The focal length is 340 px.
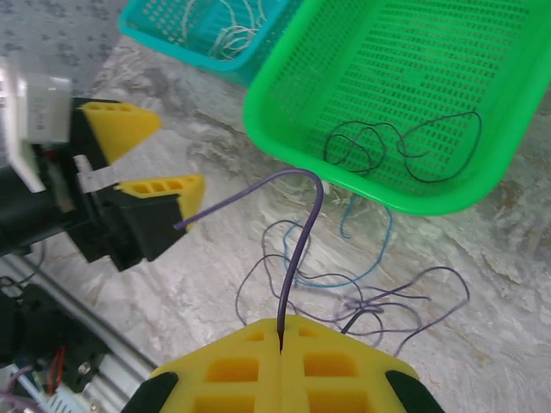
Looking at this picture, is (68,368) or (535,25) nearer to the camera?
(535,25)

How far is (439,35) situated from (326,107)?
0.166 m

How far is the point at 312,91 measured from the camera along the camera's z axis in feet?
1.453

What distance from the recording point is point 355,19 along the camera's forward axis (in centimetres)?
45.6

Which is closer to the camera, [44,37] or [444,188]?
[444,188]

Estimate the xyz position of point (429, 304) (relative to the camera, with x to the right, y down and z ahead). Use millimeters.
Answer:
(155, 99, 341)

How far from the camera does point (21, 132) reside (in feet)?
0.610

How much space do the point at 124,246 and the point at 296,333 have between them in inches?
7.23

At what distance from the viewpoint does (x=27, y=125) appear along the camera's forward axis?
7.32 inches

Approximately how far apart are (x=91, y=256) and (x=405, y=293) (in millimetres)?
295

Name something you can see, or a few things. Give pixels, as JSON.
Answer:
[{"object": "thin purple cable", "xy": [297, 249]}]

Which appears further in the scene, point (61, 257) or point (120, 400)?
point (61, 257)

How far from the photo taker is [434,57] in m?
0.416

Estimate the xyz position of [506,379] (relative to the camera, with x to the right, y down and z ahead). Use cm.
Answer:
(20.8, 15.7, 30.1)

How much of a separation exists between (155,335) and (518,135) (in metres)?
0.451

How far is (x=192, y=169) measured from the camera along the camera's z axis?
499 mm

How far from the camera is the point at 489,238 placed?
340 millimetres

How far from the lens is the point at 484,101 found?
0.378 m
